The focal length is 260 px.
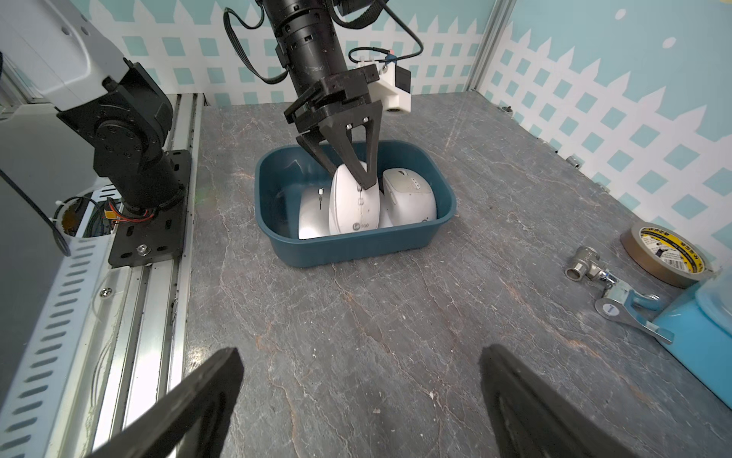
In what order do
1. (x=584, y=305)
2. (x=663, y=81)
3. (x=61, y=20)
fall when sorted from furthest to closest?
(x=663, y=81), (x=584, y=305), (x=61, y=20)

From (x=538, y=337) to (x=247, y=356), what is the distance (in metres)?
0.320

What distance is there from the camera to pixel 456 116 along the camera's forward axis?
2.094 ft

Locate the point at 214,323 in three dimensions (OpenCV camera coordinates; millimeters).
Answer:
(-152, 98, 265)

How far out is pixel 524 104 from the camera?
0.666 m

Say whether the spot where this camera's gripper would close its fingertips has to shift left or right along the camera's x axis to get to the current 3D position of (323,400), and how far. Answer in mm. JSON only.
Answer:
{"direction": "left", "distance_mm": 35}

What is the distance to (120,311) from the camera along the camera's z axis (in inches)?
10.24

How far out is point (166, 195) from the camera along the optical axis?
0.328 meters

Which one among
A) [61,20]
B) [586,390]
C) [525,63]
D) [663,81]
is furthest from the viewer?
[525,63]

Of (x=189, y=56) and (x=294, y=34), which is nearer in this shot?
(x=294, y=34)

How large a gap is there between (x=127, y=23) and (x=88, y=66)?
375 millimetres

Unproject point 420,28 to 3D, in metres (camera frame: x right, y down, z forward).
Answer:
(0.149, -0.446, 0.634)

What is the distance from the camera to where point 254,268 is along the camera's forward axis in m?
0.309

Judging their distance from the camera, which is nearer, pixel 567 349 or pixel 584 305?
pixel 567 349

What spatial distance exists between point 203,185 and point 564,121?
2.473ft

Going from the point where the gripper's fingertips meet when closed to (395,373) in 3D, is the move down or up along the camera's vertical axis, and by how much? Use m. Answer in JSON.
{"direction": "down", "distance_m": 0.090}

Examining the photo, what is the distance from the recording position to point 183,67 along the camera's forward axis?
0.528m

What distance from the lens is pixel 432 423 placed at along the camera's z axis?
0.233m

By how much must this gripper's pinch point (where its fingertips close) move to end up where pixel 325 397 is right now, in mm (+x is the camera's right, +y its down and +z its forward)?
(-33, 100, 140)

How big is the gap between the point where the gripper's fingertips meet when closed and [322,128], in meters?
0.199

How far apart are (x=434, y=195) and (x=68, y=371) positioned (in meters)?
0.429

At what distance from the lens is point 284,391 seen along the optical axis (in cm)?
23.5

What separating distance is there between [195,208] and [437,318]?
13.68 inches

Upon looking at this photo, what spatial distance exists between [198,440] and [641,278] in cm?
54.5

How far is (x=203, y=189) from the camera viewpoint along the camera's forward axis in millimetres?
383

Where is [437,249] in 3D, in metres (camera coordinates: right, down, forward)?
(0.108, 0.036, 0.362)
